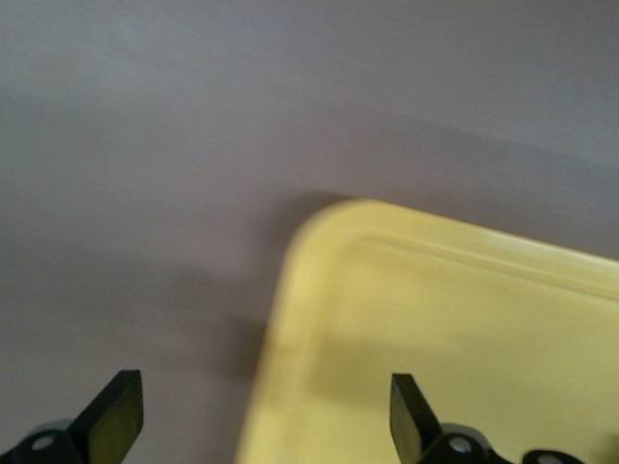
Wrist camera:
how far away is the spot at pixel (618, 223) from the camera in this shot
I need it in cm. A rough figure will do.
22
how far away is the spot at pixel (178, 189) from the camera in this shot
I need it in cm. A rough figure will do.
22
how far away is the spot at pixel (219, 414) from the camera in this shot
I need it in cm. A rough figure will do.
25
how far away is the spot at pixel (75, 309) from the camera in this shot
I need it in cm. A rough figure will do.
24
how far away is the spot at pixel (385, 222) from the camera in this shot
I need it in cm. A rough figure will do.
20
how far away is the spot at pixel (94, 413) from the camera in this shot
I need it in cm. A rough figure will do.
12
